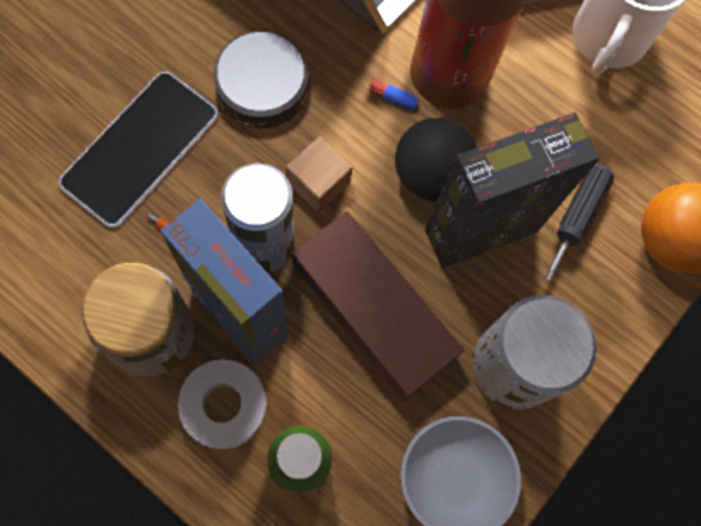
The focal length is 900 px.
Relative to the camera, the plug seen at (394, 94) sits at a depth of 82.3cm.
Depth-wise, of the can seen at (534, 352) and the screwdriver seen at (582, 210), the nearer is the can.
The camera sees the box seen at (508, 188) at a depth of 62.8cm.
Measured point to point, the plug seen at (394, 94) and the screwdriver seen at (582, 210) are 19.7cm apart.
